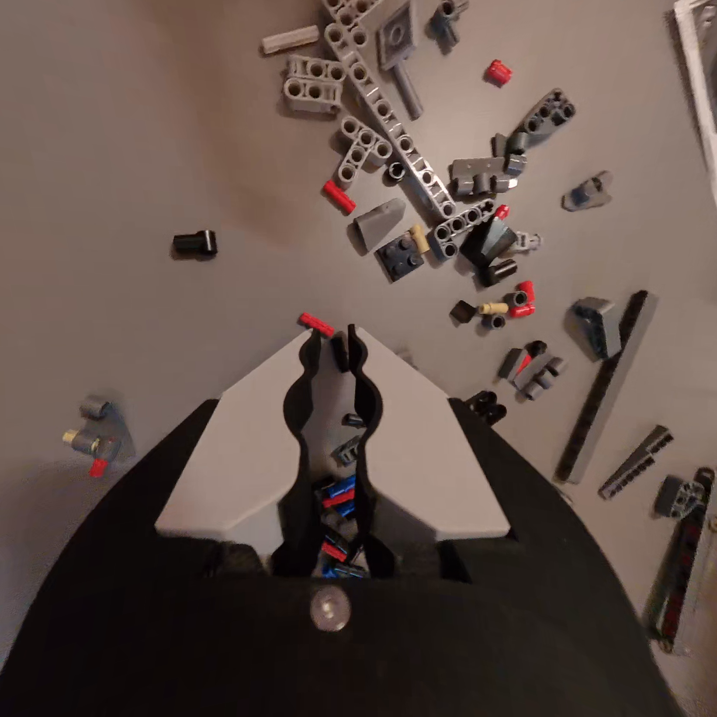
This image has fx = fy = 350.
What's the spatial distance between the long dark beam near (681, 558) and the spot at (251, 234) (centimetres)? Around 28.5 centimetres
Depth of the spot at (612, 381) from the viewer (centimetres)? Around 18.5 centimetres
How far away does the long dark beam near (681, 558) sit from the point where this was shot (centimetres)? Around 20.8 centimetres
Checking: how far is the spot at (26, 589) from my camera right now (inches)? Around 5.5 inches
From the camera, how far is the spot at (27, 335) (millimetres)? Around 131 millimetres
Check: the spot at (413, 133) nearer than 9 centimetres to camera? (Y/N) N
